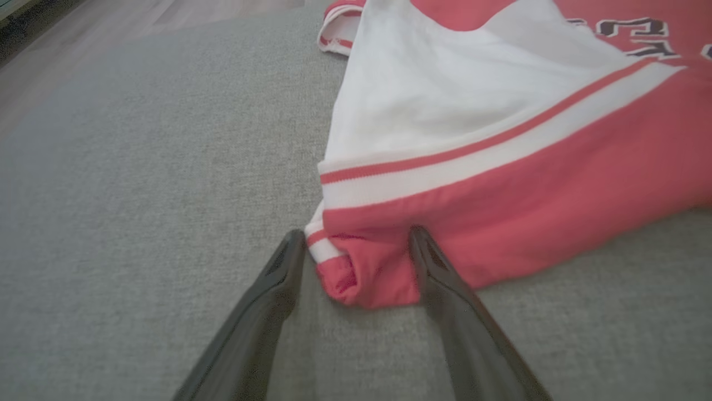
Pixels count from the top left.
Given 320 millimeters, is point <212, 32> nearer the camera than that?
[1] No [2] Yes
2
camera to point <536, 107> distance pls
[1] 100 millimeters [2] 173 millimeters [3] 57 millimeters
1
How far back from the lens is point <135, 368>?
[1] 86 millimeters [2] 12 millimeters [3] 23 millimeters [4] 45 millimeters
1
Let me know how far beyond point <281, 276> point <329, 51> sits along the viewing direction.
[1] 91 millimeters [2] 195 millimeters
1
what is distance of point <397, 179> to the camera
[1] 96 millimeters [2] 190 millimeters
1
Find the depth of point <211, 121>.
[1] 301 millimeters [2] 148 millimeters [3] 613 millimeters
2
